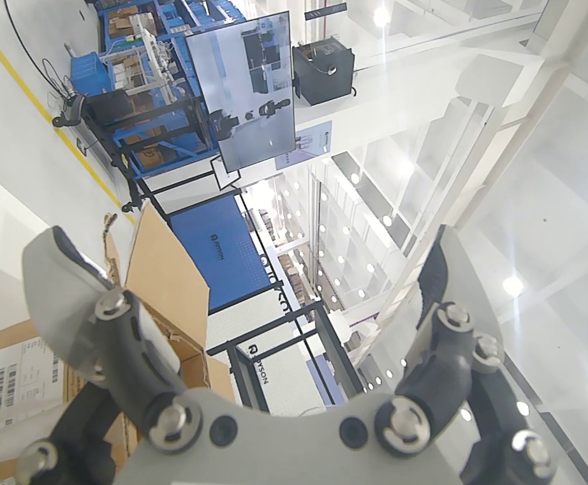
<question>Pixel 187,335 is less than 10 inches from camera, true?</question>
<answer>nope</answer>
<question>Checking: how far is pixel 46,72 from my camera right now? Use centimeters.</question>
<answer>198.9 centimeters</answer>
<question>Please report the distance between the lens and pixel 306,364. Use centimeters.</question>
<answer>305.7 centimeters</answer>
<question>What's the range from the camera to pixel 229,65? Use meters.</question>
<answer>2.314 meters</answer>
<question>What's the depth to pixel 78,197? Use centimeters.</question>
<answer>196.8 centimeters</answer>
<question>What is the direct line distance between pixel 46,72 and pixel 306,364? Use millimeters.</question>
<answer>3241 millimeters</answer>
